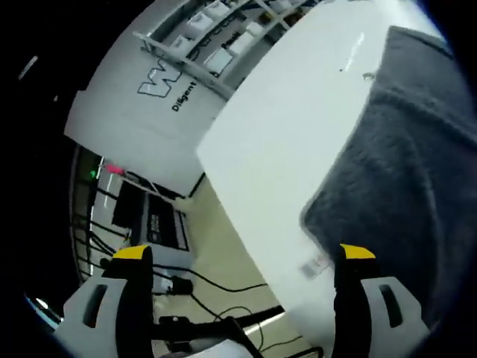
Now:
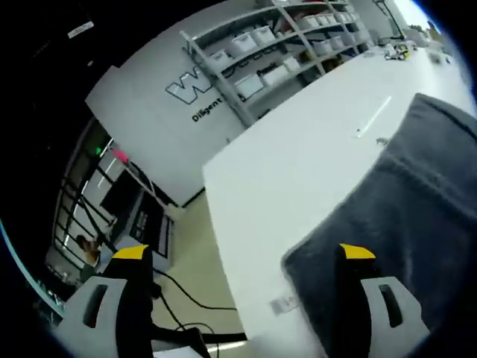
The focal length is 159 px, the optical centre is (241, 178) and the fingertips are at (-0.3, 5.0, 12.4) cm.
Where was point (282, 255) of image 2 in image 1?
[300, 214]
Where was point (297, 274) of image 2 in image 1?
[320, 230]
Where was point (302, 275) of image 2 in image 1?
[325, 230]
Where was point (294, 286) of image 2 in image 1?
[319, 243]
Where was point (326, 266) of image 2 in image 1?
[348, 214]
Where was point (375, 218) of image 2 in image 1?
[384, 153]
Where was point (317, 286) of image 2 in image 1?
[344, 237]
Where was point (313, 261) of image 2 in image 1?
[333, 211]
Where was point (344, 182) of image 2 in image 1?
[343, 124]
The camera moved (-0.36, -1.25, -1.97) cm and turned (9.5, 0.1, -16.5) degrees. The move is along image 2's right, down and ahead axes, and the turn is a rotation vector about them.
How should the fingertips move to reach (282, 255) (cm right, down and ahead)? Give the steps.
Match in image 1: (300, 214)
Lens distortion: too large to triangulate
Depth by eye ≈ 24.7 cm
Right of the camera ≈ 7.2 cm
Down from the camera ≈ 13.5 cm
From the fingertips = (right, down, depth) - fingertips = (7.2, 13.5, 24.7) - (-0.3, 5.0, 12.4) = (7.5, 8.5, 12.3) cm
Would the fingertips close on that exact spot? no
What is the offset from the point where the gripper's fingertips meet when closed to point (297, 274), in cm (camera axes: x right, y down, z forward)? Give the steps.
Match in image 1: (320, 230)
Lens distortion: too large to triangulate
Depth by eye ≈ 20.3 cm
Right of the camera ≈ 8.8 cm
Down from the camera ≈ 15.0 cm
From the fingertips = (right, down, depth) - fingertips = (8.8, 15.0, 20.3) - (-0.3, 5.0, 12.4) = (9.1, 10.0, 7.9) cm
Would the fingertips close on that exact spot? no
